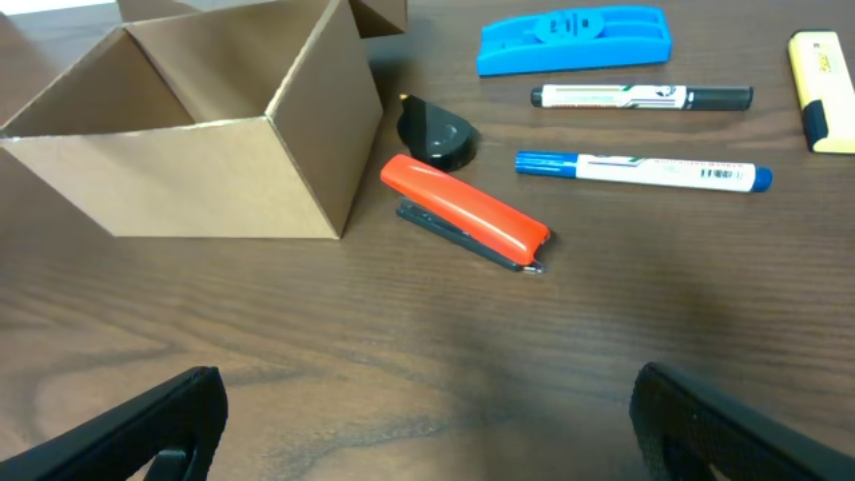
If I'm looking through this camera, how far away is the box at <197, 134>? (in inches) 8.6 inches
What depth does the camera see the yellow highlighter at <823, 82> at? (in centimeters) 26.6 centimeters
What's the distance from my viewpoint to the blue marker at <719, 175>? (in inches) 9.4 inches
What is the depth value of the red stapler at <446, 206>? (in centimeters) 23.9 centimeters
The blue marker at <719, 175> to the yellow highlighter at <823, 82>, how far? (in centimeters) 10.8 centimeters
